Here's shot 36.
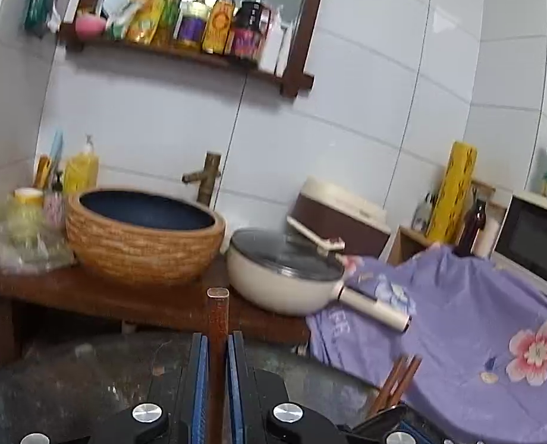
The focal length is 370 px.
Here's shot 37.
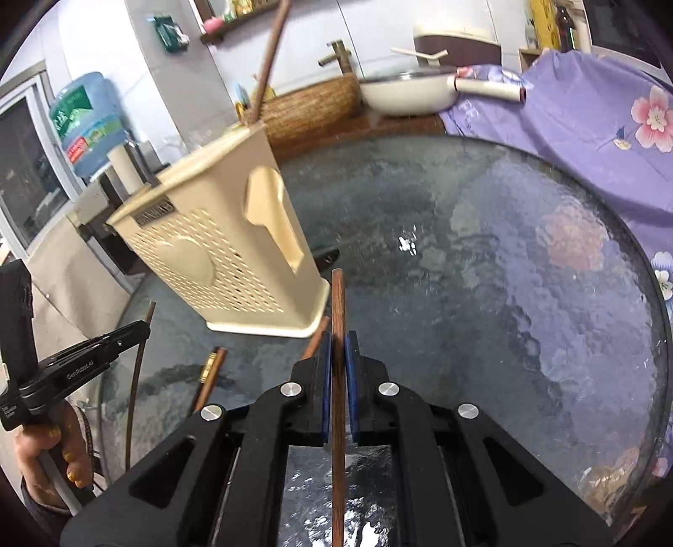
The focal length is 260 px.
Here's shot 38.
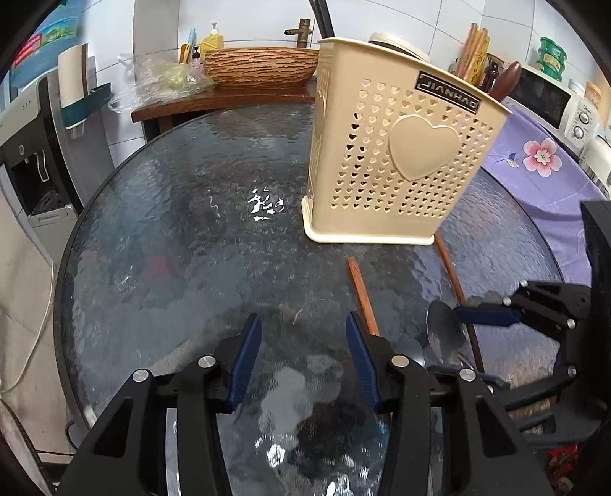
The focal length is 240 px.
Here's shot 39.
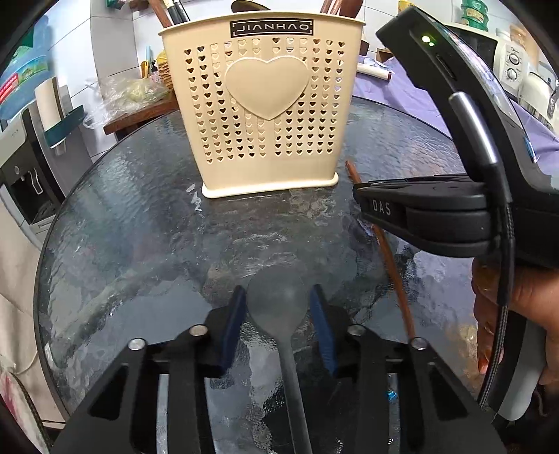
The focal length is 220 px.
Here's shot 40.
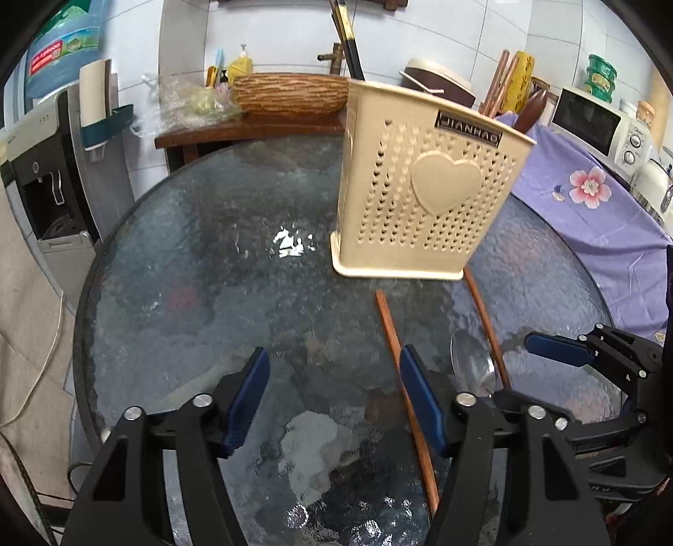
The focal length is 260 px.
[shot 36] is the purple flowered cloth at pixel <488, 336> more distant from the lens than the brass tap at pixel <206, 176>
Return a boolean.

False

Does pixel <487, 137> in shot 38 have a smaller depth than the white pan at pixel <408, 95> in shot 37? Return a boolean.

True

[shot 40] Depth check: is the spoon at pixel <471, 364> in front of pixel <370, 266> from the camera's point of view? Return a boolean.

True

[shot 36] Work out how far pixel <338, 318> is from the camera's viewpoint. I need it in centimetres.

83.3 centimetres

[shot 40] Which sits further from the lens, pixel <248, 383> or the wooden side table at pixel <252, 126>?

The wooden side table at pixel <252, 126>

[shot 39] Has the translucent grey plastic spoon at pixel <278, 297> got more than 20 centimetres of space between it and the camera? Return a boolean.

False

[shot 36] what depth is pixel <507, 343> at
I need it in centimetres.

75.1 centimetres

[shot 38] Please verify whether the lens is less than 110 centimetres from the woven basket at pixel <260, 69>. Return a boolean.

True

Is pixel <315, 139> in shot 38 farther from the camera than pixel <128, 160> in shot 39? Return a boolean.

False

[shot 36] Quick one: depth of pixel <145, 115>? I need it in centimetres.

101.0 centimetres

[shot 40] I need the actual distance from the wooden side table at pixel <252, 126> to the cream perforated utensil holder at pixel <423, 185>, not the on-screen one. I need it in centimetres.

60.3 centimetres

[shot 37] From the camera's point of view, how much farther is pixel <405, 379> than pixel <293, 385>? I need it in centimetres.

8.6 centimetres

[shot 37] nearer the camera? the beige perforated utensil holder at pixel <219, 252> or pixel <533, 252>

The beige perforated utensil holder at pixel <219, 252>

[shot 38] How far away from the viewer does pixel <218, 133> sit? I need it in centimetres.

33.7 centimetres

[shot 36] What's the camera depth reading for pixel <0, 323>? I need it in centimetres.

61.8 centimetres

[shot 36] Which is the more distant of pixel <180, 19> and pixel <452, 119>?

Pixel <452, 119>

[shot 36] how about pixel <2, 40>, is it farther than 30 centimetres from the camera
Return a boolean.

True

